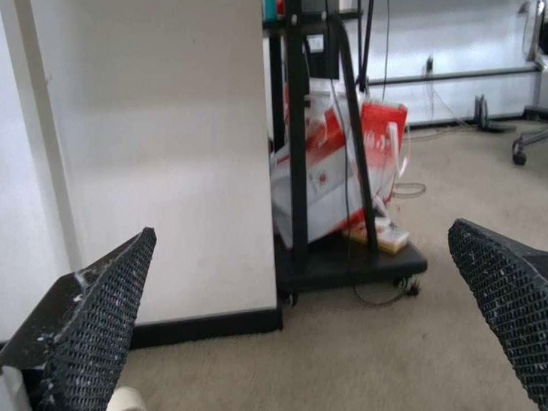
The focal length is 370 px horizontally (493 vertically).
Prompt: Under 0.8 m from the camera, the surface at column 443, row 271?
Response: No.

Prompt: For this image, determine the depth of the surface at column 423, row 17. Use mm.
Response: I'd say 2815 mm.

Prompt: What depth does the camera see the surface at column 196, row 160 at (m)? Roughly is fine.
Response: I'd say 0.80 m.

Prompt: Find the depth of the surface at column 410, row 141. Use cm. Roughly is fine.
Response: The camera is 263 cm from the surface at column 410, row 141.

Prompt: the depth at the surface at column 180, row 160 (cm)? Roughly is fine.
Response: The surface at column 180, row 160 sits about 80 cm away.

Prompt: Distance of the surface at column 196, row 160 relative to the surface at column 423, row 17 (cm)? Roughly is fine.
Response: Straight line: 262 cm.

